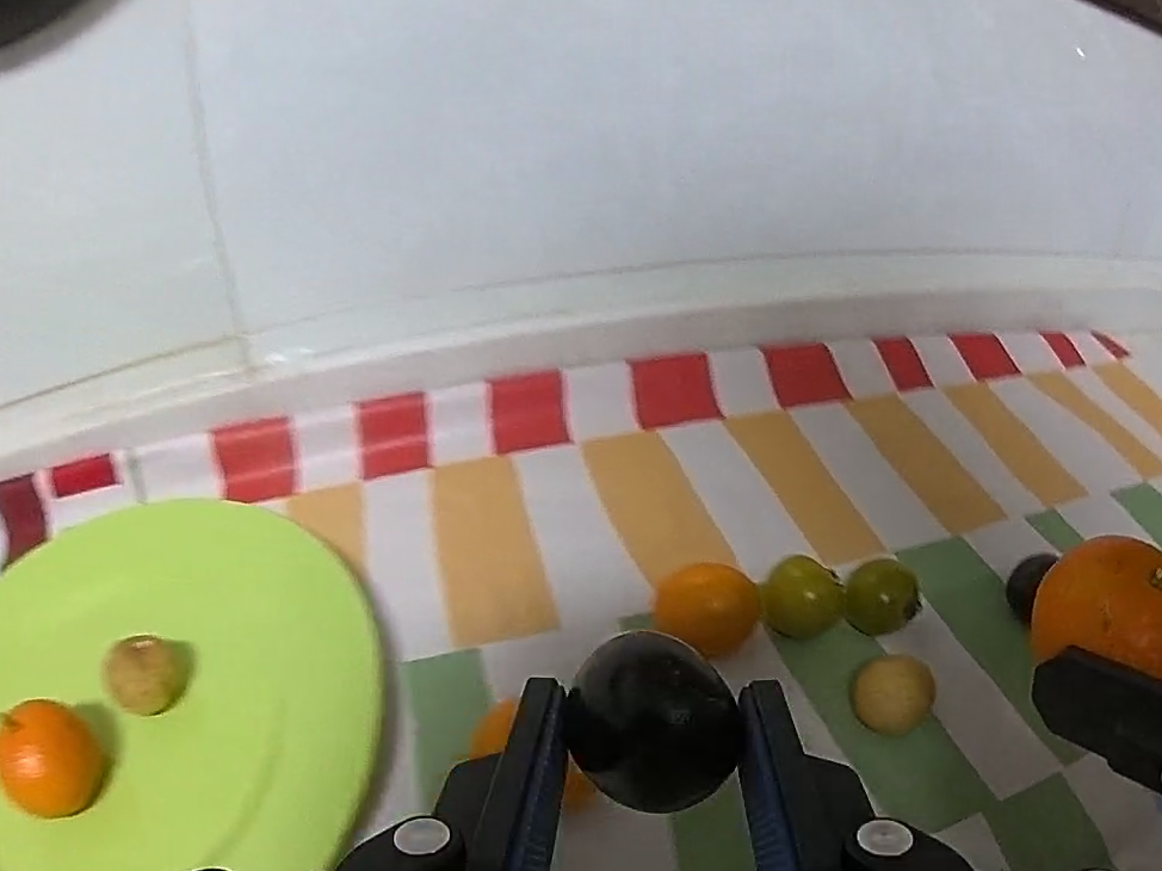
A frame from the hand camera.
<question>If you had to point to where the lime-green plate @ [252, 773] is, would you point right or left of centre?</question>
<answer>left</answer>
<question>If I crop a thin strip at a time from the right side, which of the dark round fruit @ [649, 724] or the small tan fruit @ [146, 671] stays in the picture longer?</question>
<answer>the small tan fruit</answer>
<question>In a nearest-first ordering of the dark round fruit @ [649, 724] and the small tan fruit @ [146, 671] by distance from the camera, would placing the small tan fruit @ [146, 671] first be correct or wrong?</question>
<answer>wrong</answer>
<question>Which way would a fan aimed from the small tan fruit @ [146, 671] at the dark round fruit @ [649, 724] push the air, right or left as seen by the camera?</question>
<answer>right</answer>
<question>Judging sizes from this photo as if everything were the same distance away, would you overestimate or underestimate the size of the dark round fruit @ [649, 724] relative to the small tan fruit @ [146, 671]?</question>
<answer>overestimate</answer>
